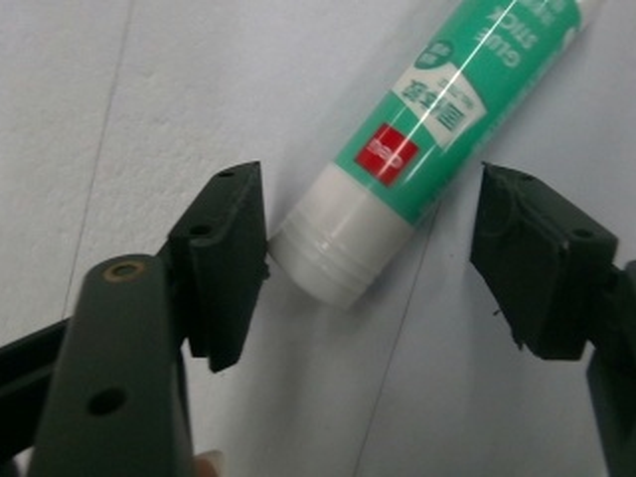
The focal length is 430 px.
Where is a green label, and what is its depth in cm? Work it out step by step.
Location: (491, 50)
Edges: (420, 53), (501, 120)
Apparent size = √((501 - 420)² + (120 - 53)²) = 105 px
Physical size ≈ 2.3 cm
Depth = focal length · physical size / apparent size = 430 · 2.3 / 105 = 9.4 cm
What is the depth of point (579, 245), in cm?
7.0
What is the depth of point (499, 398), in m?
0.120
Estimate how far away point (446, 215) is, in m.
0.115
